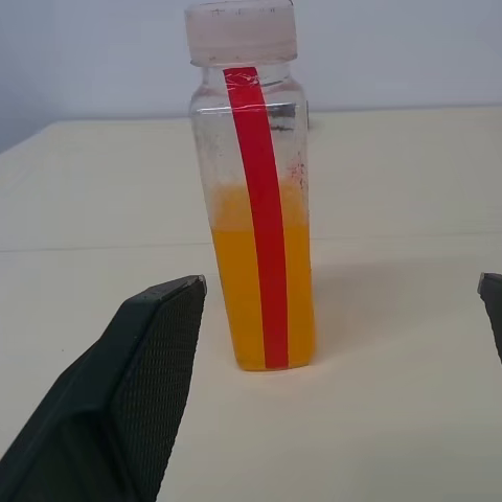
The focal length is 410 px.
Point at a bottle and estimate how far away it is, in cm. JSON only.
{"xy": [249, 115], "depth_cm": 14.1}
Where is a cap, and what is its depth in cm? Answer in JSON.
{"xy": [247, 31], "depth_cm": 12.8}
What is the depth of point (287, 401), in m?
0.185
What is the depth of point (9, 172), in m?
0.450
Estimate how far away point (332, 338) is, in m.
0.217
